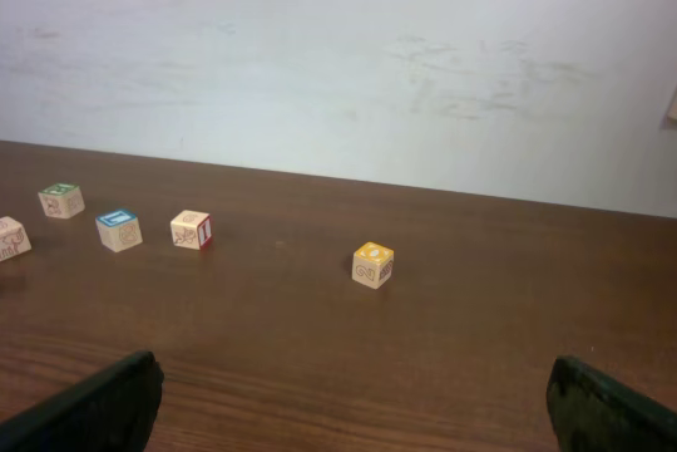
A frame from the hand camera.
Q1. How far is it, along the gripper's heading, from the fingertips to the block at 0,236, in centimetres?
A1. approx. 27.4 cm

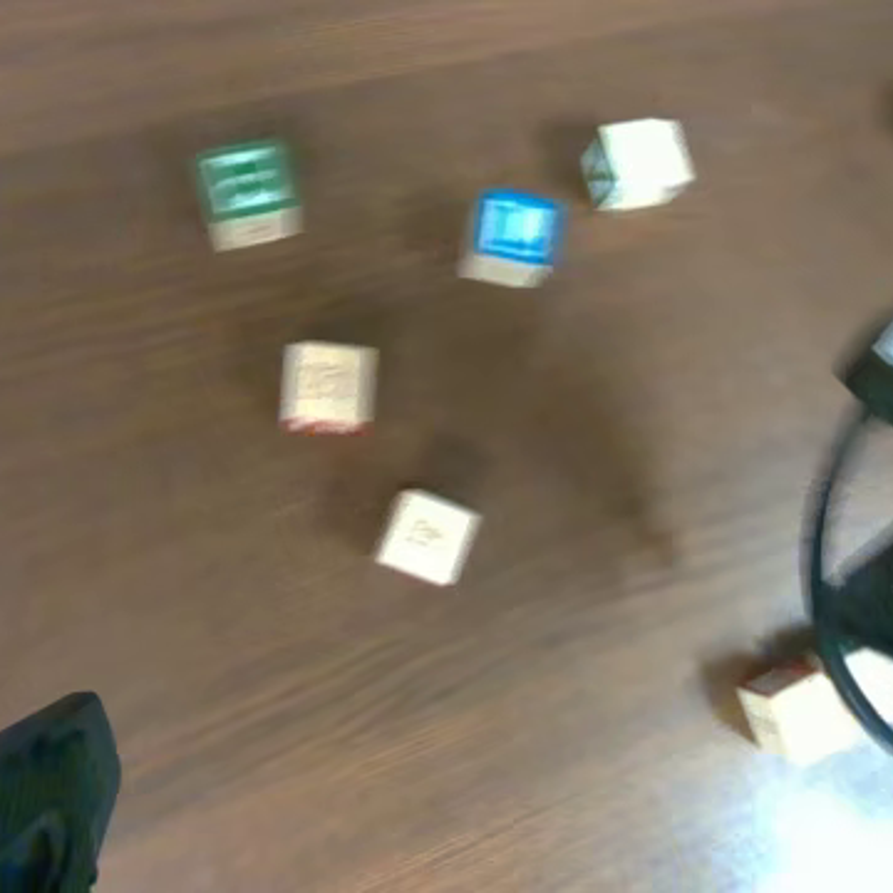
Q2. How far is it, along the gripper's heading, from the fingertips to the block at 246,174, in centimetres?
A2. approx. 26.8 cm

